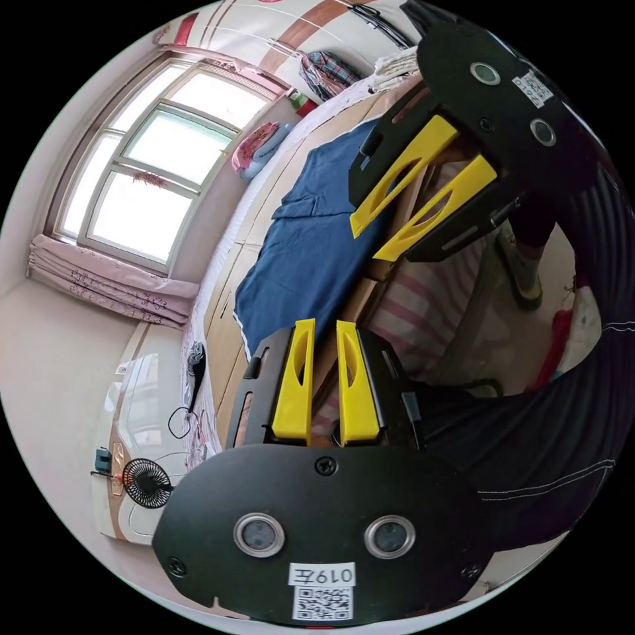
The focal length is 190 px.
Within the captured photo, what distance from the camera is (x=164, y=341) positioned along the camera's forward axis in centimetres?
265.2

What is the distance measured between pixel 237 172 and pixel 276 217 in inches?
132.46

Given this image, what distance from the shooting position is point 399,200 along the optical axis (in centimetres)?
33.8

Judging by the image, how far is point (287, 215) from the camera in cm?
63.6

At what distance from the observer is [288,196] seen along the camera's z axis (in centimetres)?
69.0

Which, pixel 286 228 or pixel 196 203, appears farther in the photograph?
pixel 196 203

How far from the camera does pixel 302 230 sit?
1.792ft

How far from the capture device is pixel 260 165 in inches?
87.82

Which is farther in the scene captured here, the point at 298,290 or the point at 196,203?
the point at 196,203

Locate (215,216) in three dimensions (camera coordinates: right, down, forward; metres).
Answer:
(-2.014, -2.029, 2.922)

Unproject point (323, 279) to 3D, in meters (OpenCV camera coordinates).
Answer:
(0.009, -0.098, 0.421)

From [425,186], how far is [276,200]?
3.116ft

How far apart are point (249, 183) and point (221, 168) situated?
0.659 meters

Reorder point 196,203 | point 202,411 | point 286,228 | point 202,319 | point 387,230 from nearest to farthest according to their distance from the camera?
1. point 387,230
2. point 286,228
3. point 202,411
4. point 202,319
5. point 196,203

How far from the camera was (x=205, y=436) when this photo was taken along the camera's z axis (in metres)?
0.969

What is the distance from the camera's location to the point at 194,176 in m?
2.598

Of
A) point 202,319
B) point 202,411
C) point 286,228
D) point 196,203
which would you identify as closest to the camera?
point 286,228

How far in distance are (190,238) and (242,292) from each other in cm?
337.4

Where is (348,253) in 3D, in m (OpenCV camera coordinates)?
(0.061, -0.149, 0.384)

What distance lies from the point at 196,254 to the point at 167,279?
759 millimetres

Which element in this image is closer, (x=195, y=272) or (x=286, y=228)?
(x=286, y=228)

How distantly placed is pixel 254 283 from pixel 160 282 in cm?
350.4

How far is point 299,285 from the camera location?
0.488m
